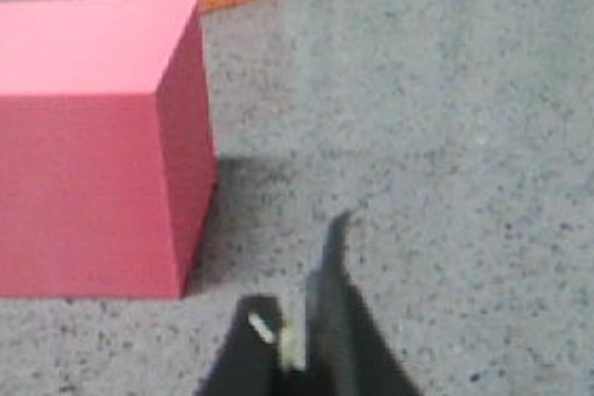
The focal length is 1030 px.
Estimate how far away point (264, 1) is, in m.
0.458
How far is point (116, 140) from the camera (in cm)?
24.9
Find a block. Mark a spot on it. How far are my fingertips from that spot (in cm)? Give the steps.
Where the fingertips would meet: at (308, 371), depth ≈ 11.7 cm
Block: at (62, 112), depth ≈ 24.8 cm
Ahead = object depth − fingertip depth = 24.8 − 11.7 = 13.1 cm
Right of the fingertips ≈ -5.6 cm
Down from the fingertips ≈ -2.6 cm
Straight-line distance = √(ahead² + right² + down²) = √(13.1² + (-5.6)² + (-2.6)²) = 14.5 cm
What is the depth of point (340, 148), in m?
0.335
